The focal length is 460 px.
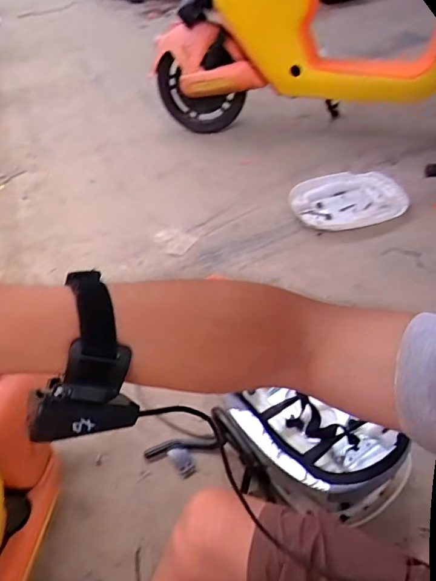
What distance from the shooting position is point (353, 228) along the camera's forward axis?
143.5 centimetres

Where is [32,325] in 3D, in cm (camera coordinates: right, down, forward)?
(-10.3, 2.0, 25.9)

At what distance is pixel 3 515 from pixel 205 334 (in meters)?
0.40

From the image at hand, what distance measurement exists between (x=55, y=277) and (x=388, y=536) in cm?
106.0

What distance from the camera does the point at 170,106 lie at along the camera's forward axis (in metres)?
2.00

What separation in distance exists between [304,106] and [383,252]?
927 mm

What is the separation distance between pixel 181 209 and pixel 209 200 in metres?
0.11

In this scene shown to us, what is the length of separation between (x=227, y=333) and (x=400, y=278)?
1.10 meters

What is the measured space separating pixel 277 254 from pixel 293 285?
0.13 meters

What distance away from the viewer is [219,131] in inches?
77.71

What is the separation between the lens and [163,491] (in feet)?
3.02

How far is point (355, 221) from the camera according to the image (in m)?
1.44

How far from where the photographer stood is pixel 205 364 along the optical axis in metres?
0.30

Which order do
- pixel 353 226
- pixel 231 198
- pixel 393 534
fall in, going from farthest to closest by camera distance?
pixel 231 198
pixel 353 226
pixel 393 534

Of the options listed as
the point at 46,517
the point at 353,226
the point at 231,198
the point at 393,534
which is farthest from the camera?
the point at 231,198

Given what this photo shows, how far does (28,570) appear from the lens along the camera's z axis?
26.77 inches

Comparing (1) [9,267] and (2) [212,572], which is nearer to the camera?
(2) [212,572]

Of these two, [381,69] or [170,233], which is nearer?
[170,233]

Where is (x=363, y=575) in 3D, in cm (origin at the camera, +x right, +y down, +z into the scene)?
(15.6, 30.6, 49.9)

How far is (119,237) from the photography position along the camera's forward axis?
1.52 m

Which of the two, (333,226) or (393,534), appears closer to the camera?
(393,534)

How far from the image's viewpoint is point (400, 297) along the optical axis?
4.108ft

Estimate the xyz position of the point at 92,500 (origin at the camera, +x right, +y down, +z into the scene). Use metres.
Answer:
(-0.242, 0.406, 0.896)
